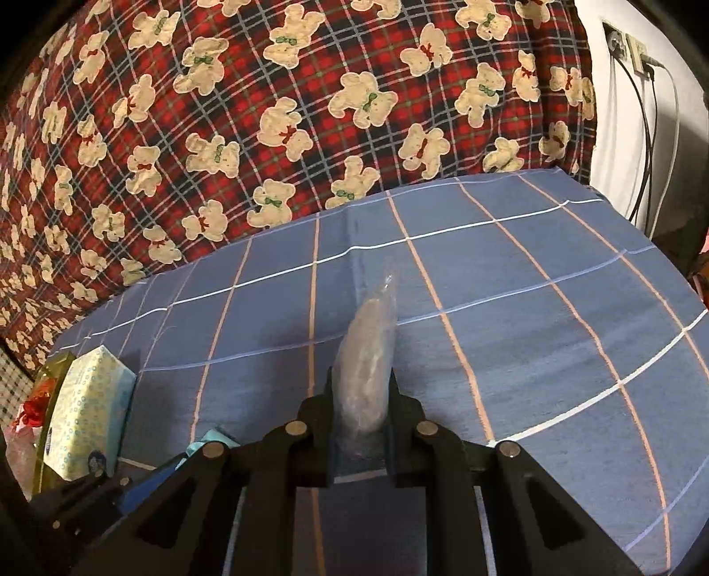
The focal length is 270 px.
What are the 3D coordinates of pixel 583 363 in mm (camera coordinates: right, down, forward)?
(129, 34, 113)

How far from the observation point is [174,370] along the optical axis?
0.189m

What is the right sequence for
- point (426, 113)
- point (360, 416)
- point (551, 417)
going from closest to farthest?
point (360, 416), point (551, 417), point (426, 113)

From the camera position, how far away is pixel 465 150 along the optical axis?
0.918ft

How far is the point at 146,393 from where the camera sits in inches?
6.92

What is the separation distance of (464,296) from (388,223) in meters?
0.120

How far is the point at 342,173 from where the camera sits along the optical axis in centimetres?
29.6

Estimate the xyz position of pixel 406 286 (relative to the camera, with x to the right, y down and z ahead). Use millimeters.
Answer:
(35, -14, 193)

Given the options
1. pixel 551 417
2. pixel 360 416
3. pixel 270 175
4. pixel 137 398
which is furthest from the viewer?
pixel 270 175

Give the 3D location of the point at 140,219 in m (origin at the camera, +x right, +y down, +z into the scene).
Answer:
(-0.299, -0.118, 0.272)

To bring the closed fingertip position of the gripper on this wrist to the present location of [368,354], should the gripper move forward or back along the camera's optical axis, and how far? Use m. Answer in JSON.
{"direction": "back", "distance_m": 0.042}

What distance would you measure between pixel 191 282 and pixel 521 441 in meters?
0.349

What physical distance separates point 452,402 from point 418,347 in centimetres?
4.0

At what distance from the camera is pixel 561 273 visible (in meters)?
0.161

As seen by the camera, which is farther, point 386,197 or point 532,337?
point 386,197

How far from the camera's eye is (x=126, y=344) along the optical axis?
0.796 ft

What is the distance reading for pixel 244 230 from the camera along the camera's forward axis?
1.091 ft

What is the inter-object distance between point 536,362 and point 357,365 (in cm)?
10.7

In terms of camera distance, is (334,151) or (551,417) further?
(334,151)

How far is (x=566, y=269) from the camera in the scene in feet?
0.532

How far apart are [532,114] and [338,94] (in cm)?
25.3

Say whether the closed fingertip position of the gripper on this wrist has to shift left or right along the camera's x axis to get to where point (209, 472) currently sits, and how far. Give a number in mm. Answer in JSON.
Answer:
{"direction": "left", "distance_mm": 41}

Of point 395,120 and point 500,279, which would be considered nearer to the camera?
point 500,279

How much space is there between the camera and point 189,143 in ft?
0.753

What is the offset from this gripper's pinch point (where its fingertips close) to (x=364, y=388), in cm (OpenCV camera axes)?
(0.1, -1.0, -4.6)

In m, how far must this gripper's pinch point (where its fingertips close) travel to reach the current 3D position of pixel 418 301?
0.076

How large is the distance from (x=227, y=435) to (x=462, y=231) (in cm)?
24.1
